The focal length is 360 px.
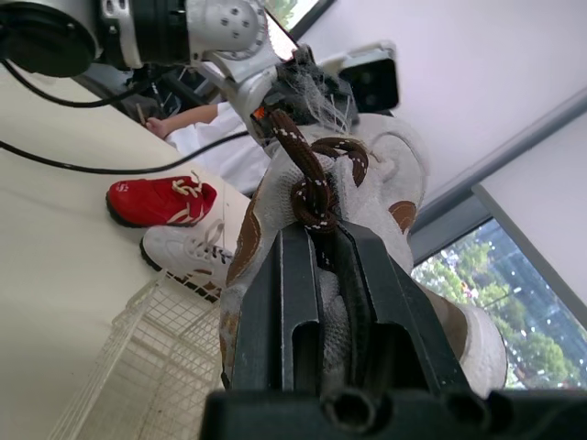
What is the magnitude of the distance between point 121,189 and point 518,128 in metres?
0.974

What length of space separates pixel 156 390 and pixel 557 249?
3.005ft

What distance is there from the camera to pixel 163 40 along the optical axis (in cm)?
27.5

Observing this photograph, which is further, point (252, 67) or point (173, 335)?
point (173, 335)

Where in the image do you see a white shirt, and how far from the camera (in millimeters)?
[206, 137], 1063 millimeters

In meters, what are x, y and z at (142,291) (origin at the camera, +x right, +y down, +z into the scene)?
(-0.150, 0.072, 0.352)

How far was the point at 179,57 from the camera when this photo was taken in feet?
0.942

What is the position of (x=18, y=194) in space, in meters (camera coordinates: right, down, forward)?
(-0.291, -0.026, 0.374)

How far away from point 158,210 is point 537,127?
948 millimetres

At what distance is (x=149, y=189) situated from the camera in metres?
0.479

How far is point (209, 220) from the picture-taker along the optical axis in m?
0.601

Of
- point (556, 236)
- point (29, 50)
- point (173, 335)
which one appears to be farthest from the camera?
point (556, 236)

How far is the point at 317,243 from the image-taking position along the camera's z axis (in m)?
0.091

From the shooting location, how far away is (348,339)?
0.228 feet

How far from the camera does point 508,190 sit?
93.2cm

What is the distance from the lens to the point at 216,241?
1.893ft

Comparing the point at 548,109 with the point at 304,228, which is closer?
the point at 304,228

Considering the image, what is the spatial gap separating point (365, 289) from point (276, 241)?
0.023 meters
